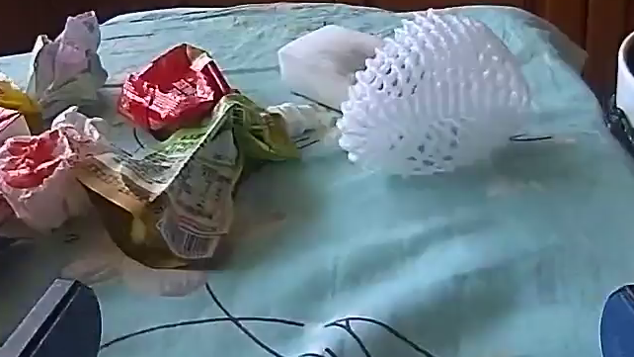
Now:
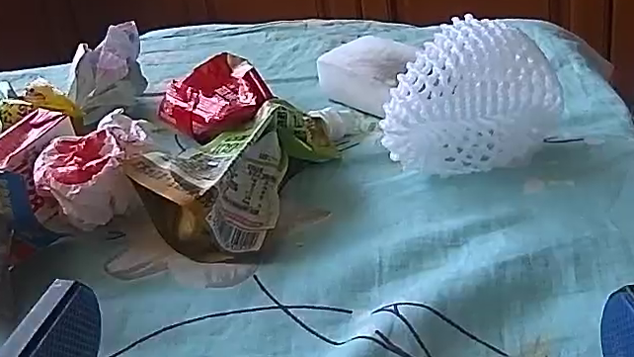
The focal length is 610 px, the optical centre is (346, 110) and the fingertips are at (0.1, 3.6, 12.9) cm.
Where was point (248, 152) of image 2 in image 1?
[202, 153]
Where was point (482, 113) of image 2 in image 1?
[444, 112]
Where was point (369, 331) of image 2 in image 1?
[319, 348]
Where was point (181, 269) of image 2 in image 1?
[134, 276]
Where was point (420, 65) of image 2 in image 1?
[378, 63]
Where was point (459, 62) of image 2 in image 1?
[420, 61]
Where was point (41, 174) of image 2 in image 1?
out of view
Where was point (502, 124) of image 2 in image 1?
[465, 122]
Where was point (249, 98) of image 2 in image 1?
[207, 92]
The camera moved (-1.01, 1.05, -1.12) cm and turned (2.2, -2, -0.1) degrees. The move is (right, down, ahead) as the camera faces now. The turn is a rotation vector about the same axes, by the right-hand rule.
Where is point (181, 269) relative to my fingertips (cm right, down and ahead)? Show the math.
Match in image 1: (134, 276)
Lens distortion: too large to triangulate
Depth ≈ 25.7 cm
Right of the camera ≈ -7.3 cm
Down from the camera ≈ 7.1 cm
Offset = (right, down, depth) − fingertips = (-7.3, 7.1, 25.7) − (0.1, 3.6, 12.9) = (-7.4, 3.5, 12.8) cm
Would closing now pinch that exact spot? no
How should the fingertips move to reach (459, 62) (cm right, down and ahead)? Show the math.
Match in image 1: (420, 61)
Lens distortion: small
With the camera's turn undone = (420, 61) rotated by (-2.2, 2, 0.1) degrees = (442, 84)
Disparity in y = 84 − 62 = 22 px
Pixels from centre = 84 − 110 = -26 px
Depth = (focal length × move down − pixels from centre × move ahead) ÷ disparity = (610 × 1.05 − (-26) × (-1.12)) ÷ 22 = (640.5 − 29.12) ÷ 22 = 611.38 ÷ 22 = 27.8 cm
Right of the camera = (x − centre x) × depth ÷ focal length = (459 − 346) × 27.8 ÷ 610 = 5.1 cm
Down from the camera = (y − centre y) × depth ÷ focal length = (62 − 110) × 27.8 ÷ 610 = -2.2 cm
Offset = (right, down, depth) − fingertips = (5.1, -2.2, 27.8) − (0.1, 3.6, 12.9) = (5.0, -5.8, 14.9) cm
Would closing now pinch that exact spot? no
